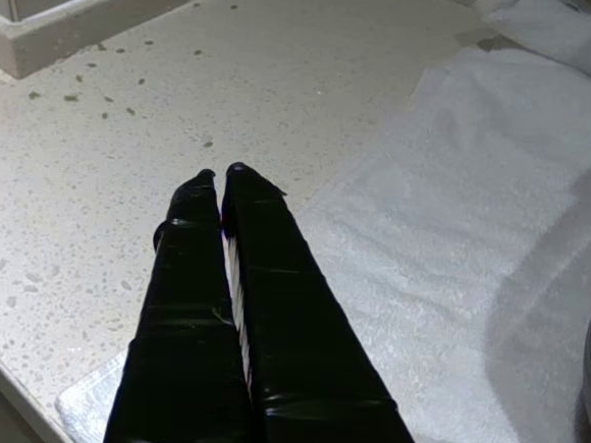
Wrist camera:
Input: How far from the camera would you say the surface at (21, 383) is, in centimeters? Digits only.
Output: 34.0
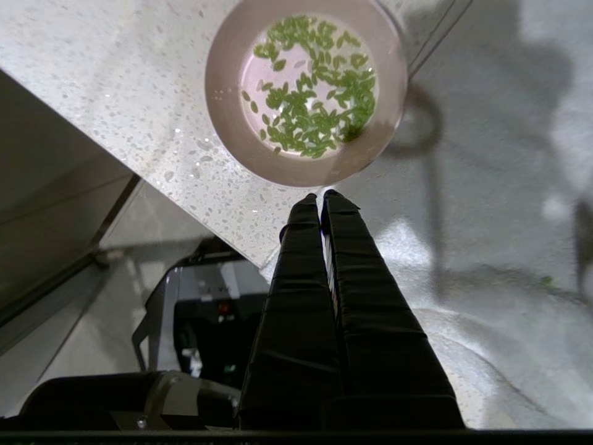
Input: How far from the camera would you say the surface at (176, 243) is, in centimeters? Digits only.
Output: 121.5
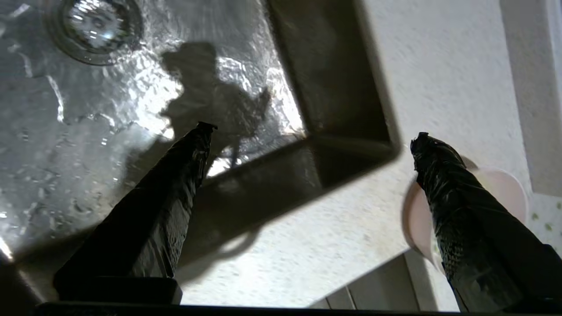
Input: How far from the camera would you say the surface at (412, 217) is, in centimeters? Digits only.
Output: 30.0
